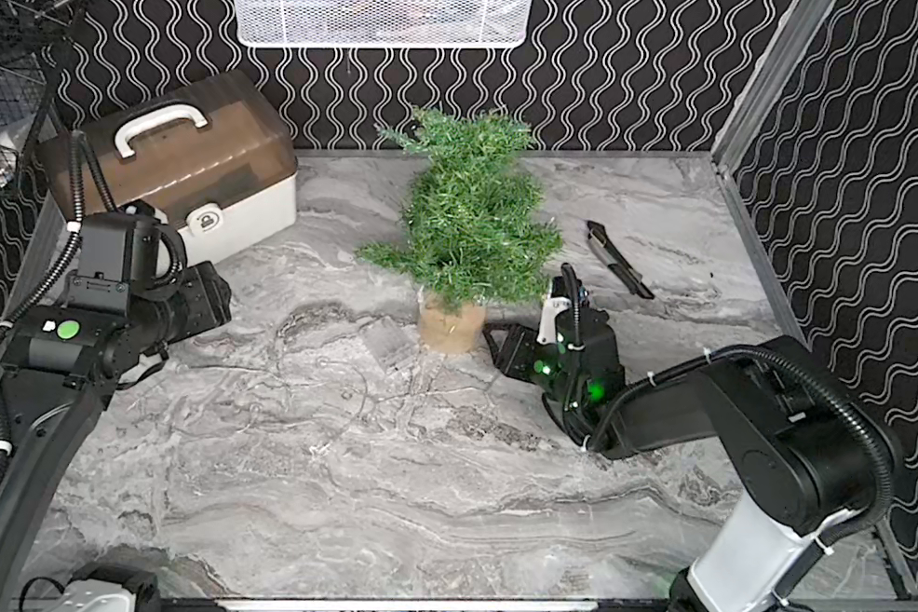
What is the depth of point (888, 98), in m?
0.885
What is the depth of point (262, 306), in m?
1.033
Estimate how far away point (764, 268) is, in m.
1.144
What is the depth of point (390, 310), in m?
1.024
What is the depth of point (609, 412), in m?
0.708
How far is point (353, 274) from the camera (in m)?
1.071
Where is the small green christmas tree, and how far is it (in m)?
(476, 234), 0.761 m
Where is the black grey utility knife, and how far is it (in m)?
(601, 246), 1.087 m
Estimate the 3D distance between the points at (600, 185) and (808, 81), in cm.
33.7
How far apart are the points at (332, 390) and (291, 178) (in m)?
0.311
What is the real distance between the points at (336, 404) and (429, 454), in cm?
13.9
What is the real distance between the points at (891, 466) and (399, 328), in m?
0.603
